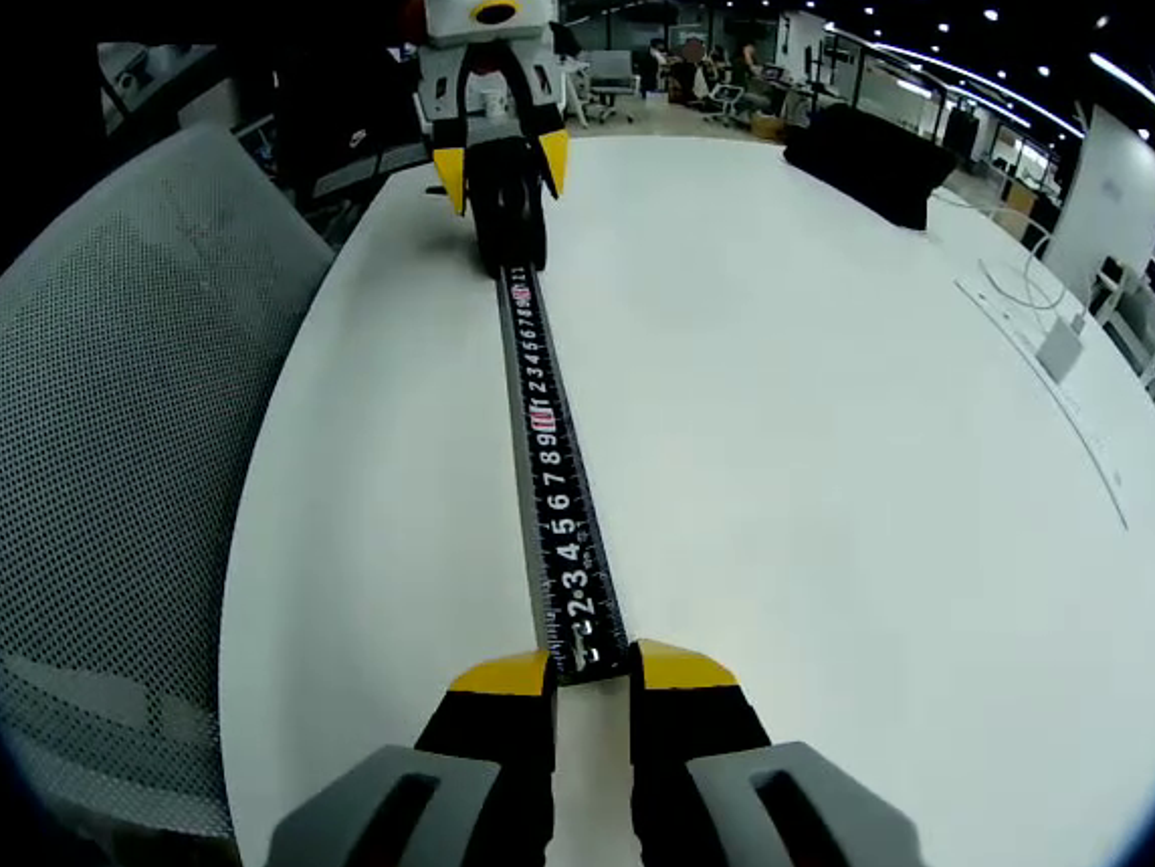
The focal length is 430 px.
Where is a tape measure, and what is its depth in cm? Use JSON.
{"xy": [574, 597], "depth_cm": 12.7}
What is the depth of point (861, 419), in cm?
18.7
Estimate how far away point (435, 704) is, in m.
0.120
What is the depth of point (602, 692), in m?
0.118
